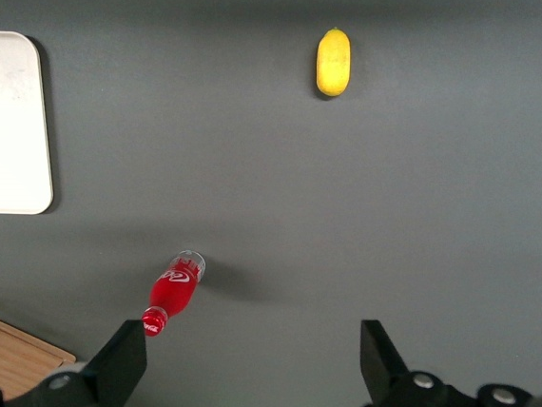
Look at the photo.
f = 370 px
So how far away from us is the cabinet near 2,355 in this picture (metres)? 0.573
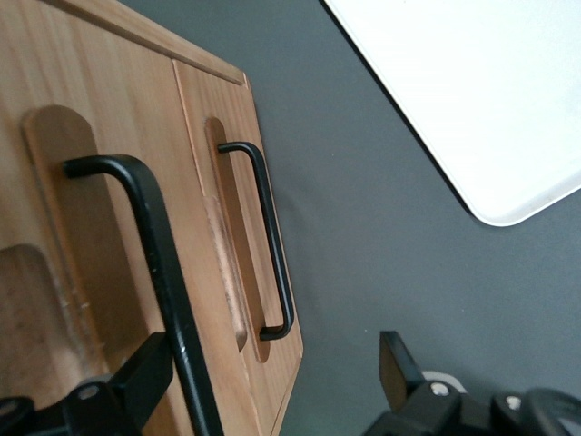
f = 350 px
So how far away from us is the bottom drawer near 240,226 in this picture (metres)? 0.290
